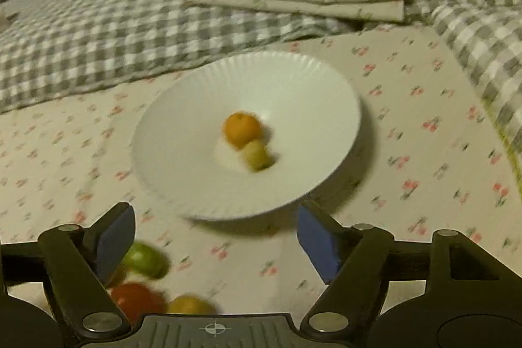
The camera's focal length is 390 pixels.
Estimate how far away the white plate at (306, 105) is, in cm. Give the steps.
Real size ~ 20.5 cm
Opposite edges: (139, 178), (354, 92)
Apparent size = sqrt((354 - 139)**2 + (178 - 92)**2) = 232 px
Depth = focal length * real size / apparent size = 390 * 20.5 / 232 = 34.5 cm
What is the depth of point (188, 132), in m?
0.39
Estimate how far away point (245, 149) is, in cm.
34.2
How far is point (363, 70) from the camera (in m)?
0.40
